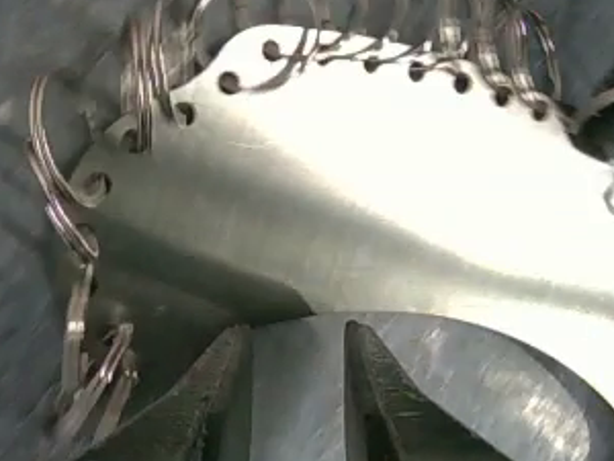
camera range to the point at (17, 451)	0.139 m
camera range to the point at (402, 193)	0.160 m
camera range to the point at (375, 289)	0.162 m
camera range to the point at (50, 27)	0.134 m
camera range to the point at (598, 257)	0.179 m
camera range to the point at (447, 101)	0.161 m
